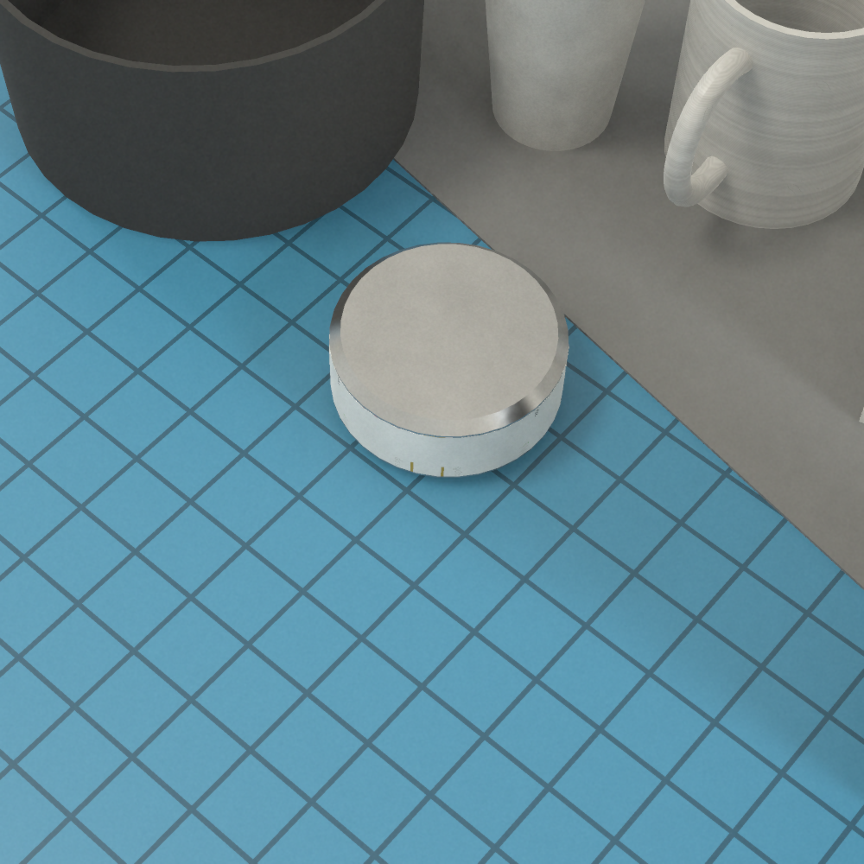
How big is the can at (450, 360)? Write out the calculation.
Physical size ≈ 8.3 cm
Edge pixels: (330, 360), (566, 360)
Apparent size = 566 − 330 = 236 px
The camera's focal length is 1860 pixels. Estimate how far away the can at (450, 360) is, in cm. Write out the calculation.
Depth = focal length × physical size / apparent size = 1860 × 8.3 / 236 = 65.4 cm
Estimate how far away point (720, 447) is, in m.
0.671
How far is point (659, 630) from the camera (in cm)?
63.2
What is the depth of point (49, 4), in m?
0.772
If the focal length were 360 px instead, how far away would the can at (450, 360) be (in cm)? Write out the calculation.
Depth = focal length × physical size / apparent size = 360 × 8.3 / 236 = 12.7 cm
